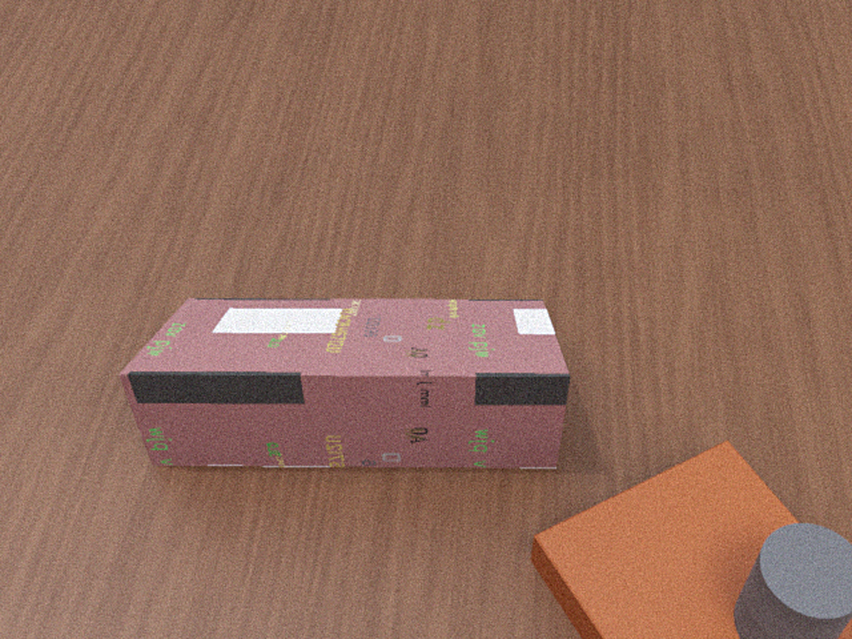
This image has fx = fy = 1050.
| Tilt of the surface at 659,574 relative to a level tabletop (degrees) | 0 |
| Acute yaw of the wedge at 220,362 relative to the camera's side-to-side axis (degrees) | 1 |
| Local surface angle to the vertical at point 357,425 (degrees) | 0 |
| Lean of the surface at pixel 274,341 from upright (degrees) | 57 |
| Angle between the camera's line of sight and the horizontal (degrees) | 49 |
